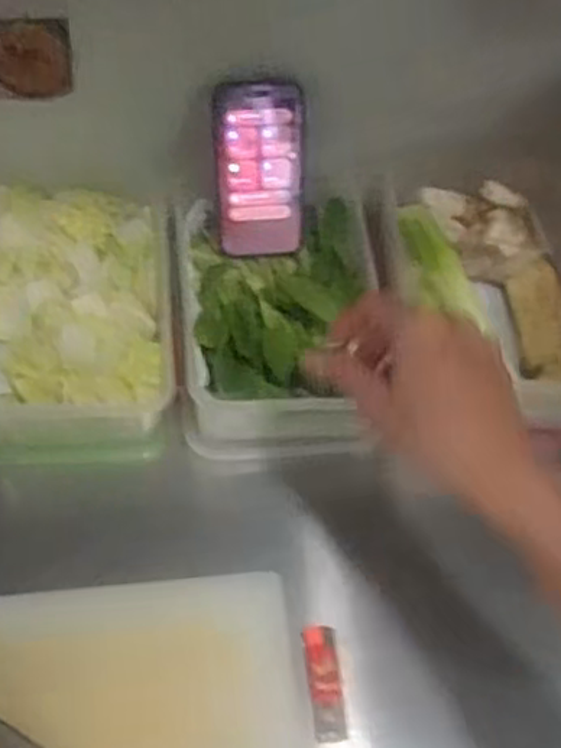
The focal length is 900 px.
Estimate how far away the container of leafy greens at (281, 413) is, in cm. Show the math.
Opposite edges: (206, 200), (208, 457)
Actual size across the line of sight ≈ 21.8 cm
Apparent size = sqrt((208 - 206)^2 + (457 - 200)^2) = 257 px
Distance from the camera = focal length * actual size / apparent size = 900 * 21.8 / 257 = 76.3 cm
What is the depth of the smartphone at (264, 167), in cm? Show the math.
Opposite edges: (255, 79), (255, 256)
Actual size across the line of sight ≈ 15.4 cm
Apparent size = 256 - 79 = 177 px
Distance from the camera = focal length * actual size / apparent size = 900 * 15.4 / 177 = 78.3 cm
